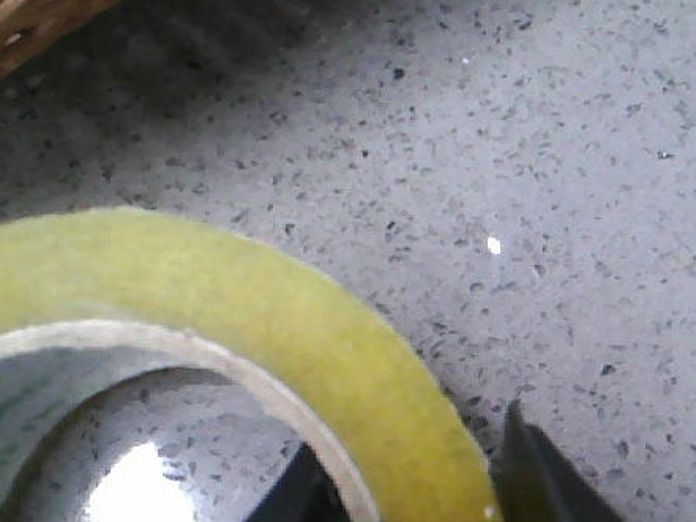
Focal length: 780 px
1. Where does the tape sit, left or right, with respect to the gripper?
Left
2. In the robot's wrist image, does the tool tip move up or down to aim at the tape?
Up
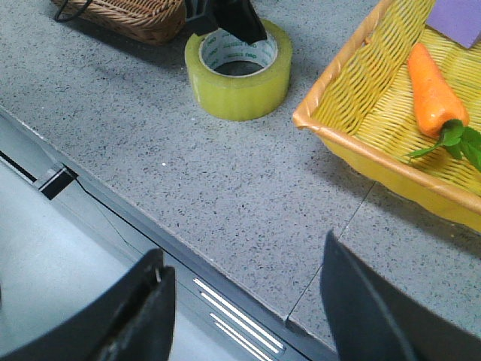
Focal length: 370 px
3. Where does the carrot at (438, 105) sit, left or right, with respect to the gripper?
Right
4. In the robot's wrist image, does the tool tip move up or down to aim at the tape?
Up
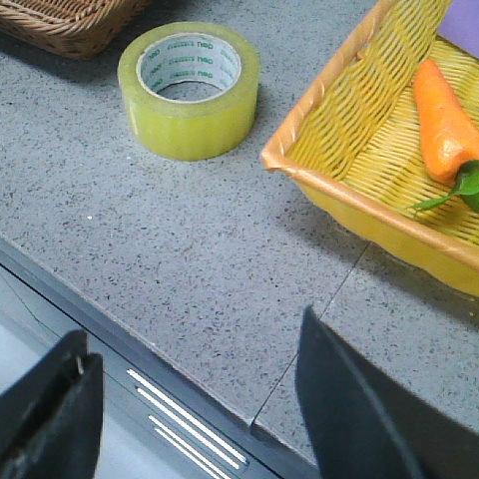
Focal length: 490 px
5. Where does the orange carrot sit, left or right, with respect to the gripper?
Right
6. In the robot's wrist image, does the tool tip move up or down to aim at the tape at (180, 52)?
Up
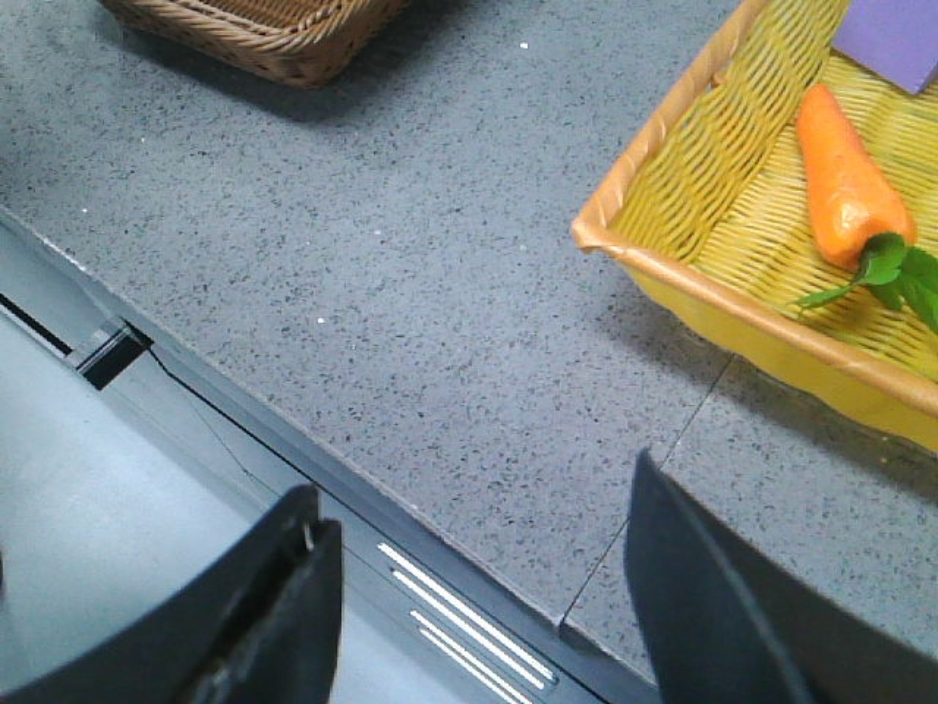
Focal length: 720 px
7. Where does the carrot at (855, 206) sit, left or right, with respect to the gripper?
Right
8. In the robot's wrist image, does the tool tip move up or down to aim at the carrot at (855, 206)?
Up
